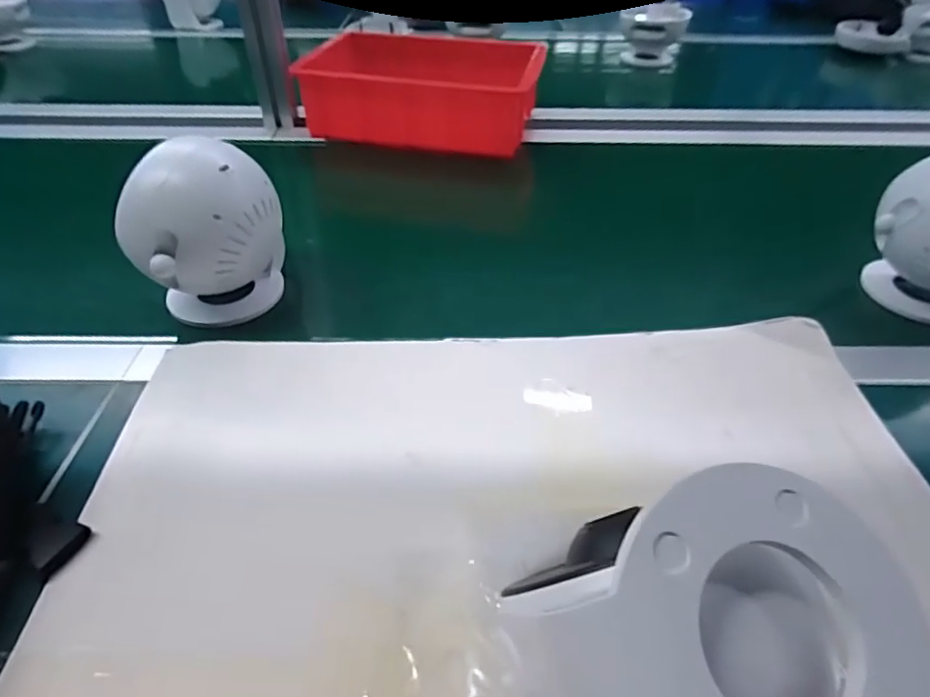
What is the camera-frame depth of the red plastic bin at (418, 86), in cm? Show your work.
Opposite edges: (290, 73), (537, 89)
Physical size across the line of sight ≈ 33.0 cm
Apparent size = √((537 − 290)² + (89 − 73)²) = 248 px
Focal length ≈ 570 px
Depth = focal length × physical size / apparent size = 570 × 33.0 / 248 = 75.8 cm
